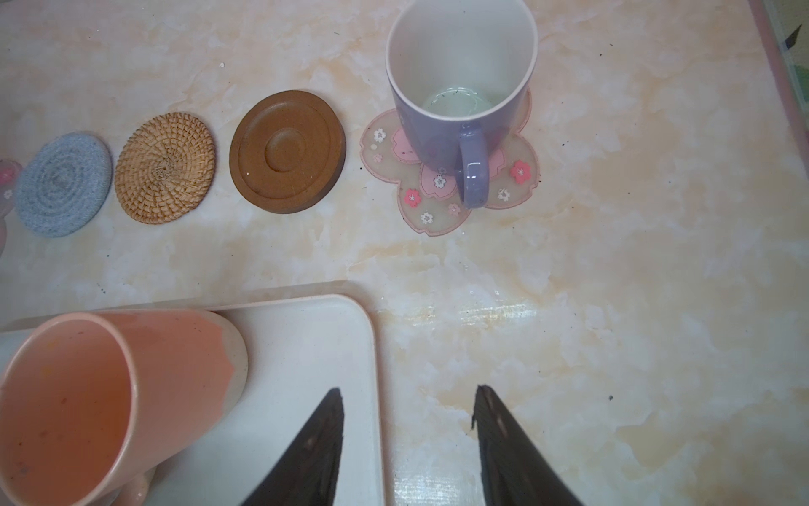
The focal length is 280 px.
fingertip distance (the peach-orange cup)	0.24 meters.
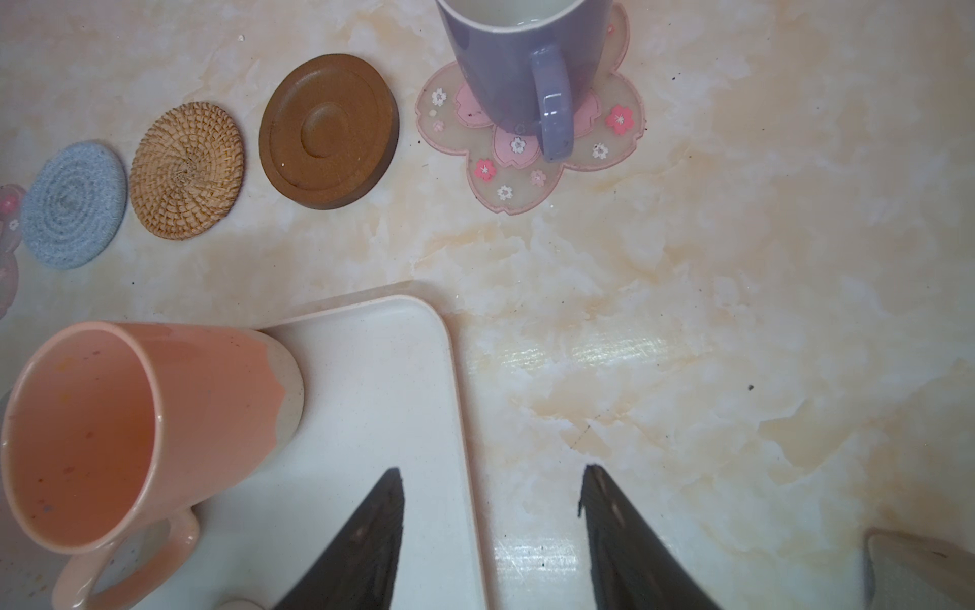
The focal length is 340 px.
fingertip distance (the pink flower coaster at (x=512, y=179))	0.18 meters.
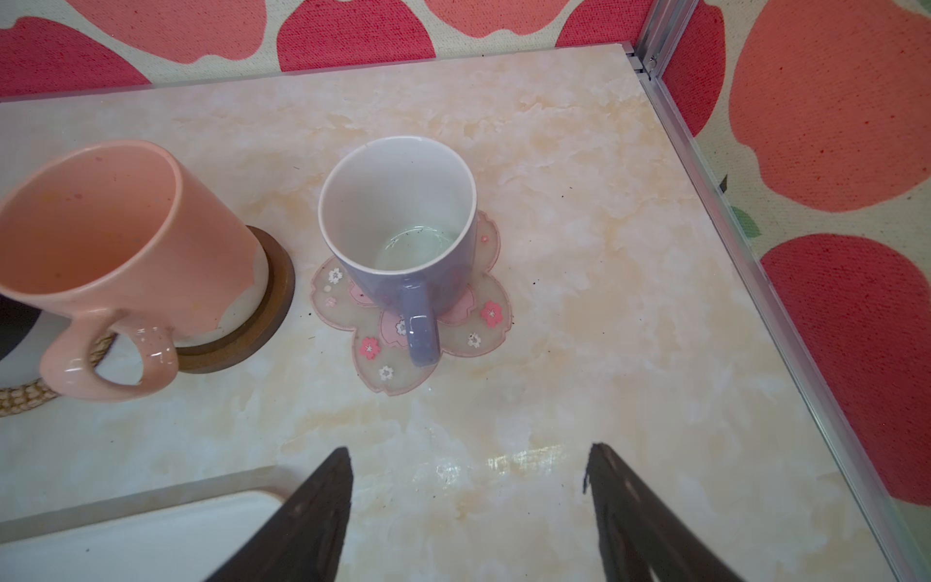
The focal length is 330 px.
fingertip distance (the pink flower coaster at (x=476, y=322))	0.15 meters.
